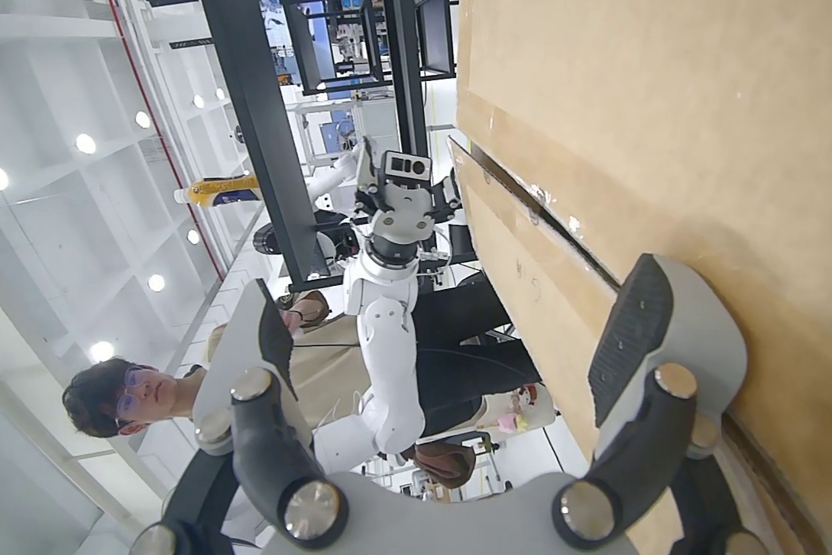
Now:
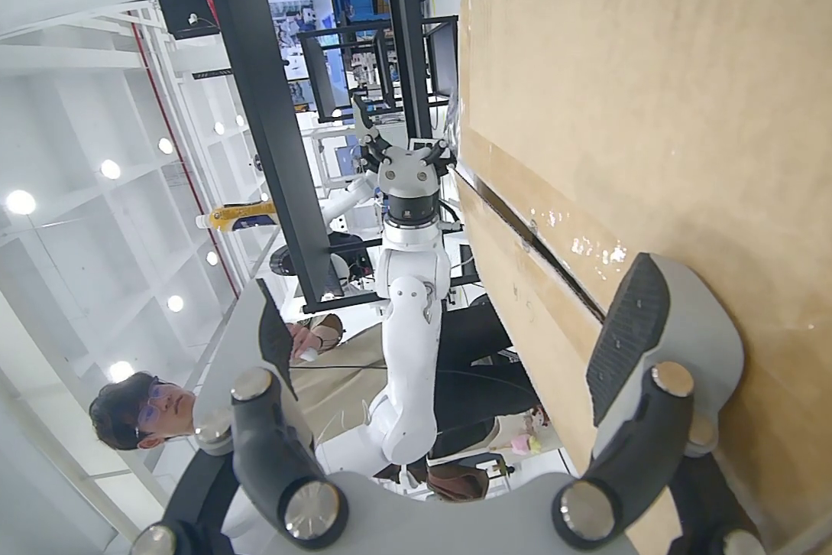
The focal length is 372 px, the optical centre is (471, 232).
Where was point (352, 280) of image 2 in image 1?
[339, 259]
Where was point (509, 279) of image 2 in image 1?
[513, 255]
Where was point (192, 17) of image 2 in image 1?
out of view
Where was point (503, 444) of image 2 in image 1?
[490, 423]
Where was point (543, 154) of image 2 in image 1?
[568, 118]
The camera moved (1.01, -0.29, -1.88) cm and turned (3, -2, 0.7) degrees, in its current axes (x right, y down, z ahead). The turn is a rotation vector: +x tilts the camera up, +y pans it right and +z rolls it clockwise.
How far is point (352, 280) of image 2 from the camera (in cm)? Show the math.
In image 1: (339, 259)
Lens distortion: small
Without the rotation = (339, 259) rotated by (-3, 2, -0.7) degrees = (353, 280)
Disparity in x = 353 − 352 = 1 px, too small to triangulate
Depth by eye ≈ 169.3 cm
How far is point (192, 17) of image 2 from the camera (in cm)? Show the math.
In image 1: out of view, so can't triangulate
Depth by eye ≈ 289.2 cm
